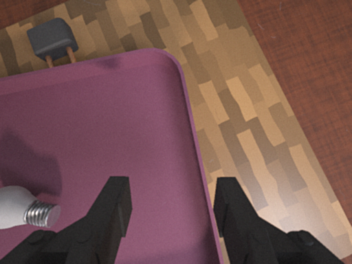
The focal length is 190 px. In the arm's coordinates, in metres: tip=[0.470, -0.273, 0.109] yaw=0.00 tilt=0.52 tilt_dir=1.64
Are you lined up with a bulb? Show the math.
Bulb: at (25, 209)
Going straight down, the gripper lands at: (175, 176)
Offset right in the image ≈ -0.107 m
Offset up in the image ≈ -0.021 m
Image right, in the arm's axes = (cos(yaw), sin(yaw)) = (cos(0.00), sin(0.00)) = (1.000, 0.000)
Image up, in the arm's axes = (-sin(yaw), cos(yaw)) = (0.000, 1.000)
Move = offset right × image right + offset up × image up = -0.107 × (1.000, 0.000) + (-0.021) × (0.000, 1.000) = (-0.107, -0.021) m
Goal = tip + move = (0.470, -0.273) + (-0.107, -0.021) = (0.363, -0.294) m
Length of the move = √((-0.107)² + (-0.021)²) = 0.109 m
Lined up (within 0.02 m)? 0.109 ≥ 0.02, so no
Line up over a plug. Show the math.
Plug: at (53, 41)
Going straight down, the gripper lands at: (175, 176)
Offset right in the image ≈ -0.100 m
Offset up in the image ≈ 0.111 m
Image right, in the arm's axes = (cos(yaw), sin(yaw)) = (cos(0.00), sin(0.00)) = (1.000, 0.000)
Image up, in the arm's axes = (-sin(yaw), cos(yaw)) = (0.000, 1.000)
Move = offset right × image right + offset up × image up = -0.100 × (1.000, 0.000) + 0.111 × (0.000, 1.000) = (-0.100, 0.111) m
Goal = tip + move = (0.470, -0.273) + (-0.100, 0.111) = (0.370, -0.162) m
Length of the move = √((-0.100)² + 0.111²) = 0.149 m
Lined up before moving (within 0.02 m)? 0.149 ≥ 0.02, so no
